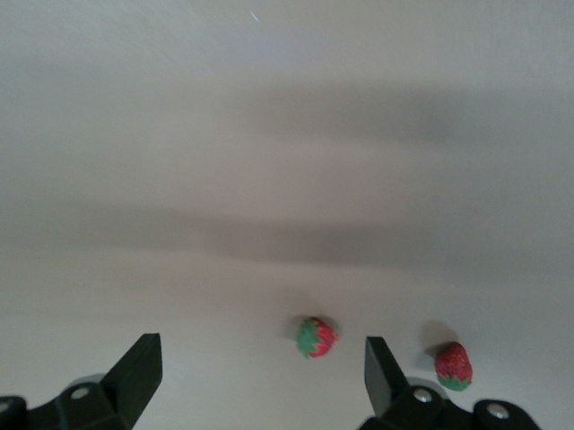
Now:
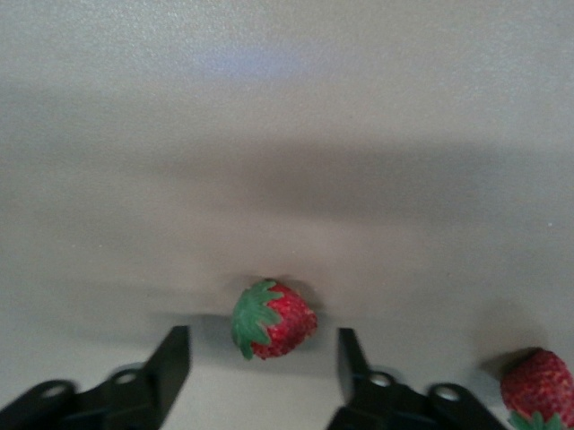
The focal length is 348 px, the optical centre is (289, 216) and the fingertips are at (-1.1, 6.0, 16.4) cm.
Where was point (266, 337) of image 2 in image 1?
[315, 349]
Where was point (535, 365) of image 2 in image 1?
[449, 351]
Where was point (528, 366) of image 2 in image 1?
[446, 352]
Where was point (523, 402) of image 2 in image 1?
[442, 369]
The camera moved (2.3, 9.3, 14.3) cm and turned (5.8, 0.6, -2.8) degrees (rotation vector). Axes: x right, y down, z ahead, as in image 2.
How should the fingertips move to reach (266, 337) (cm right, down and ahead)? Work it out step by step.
Match in image 1: (315, 349)
Lens distortion: small
Without the rotation = (315, 349) rotated by (-5.8, -0.6, 2.8) degrees = (305, 392)
Parallax in y = 392 - 337 = 55 px
Pixels from centre = 392 - 216 = 176 px
Depth = (focal length × move down - pixels from centre × move ahead) / parallax = (348 × 9.3 - 176 × 14.3) / 55 = (3236.4 - 2516.8) / 55 = 719.6 / 55 = 13.1 cm
Right of the camera = (x - centre x) × depth / focal length = (266 - 289) × 13.1 / 348 = -0.9 cm
Down from the camera = (y - centre y) × depth / focal length = (337 - 216) × 13.1 / 348 = 4.6 cm
Offset = (right, down, depth) - fingertips = (-0.9, 4.6, 13.1) - (-1.1, 6.0, 16.4) = (0.2, -1.4, -3.3) cm
Between the fingers? maybe
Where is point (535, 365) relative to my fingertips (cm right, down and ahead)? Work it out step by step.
Match in image 1: (449, 351)
Lens distortion: small
Without the rotation = (449, 351) rotated by (-5.8, -0.6, 2.8) degrees = (444, 401)
Parallax in x = 444 - 535 = -91 px
Pixels from centre = 444 - 289 = 155 px
Depth = (focal length × move right - pixels from centre × move ahead) / parallax = (348 × 2.3 - 155 × 14.3) / (-91) = (800.4 - 2216.5) / (-91) = -1416.1 / (-91) = 15.6 cm
Right of the camera ≈ 11.2 cm
Down from the camera ≈ 6.8 cm
Offset = (right, down, depth) - fingertips = (11.2, 6.8, 15.6) - (-1.1, 6.0, 16.4) = (12.3, 0.8, -0.8) cm
Between the fingers? no
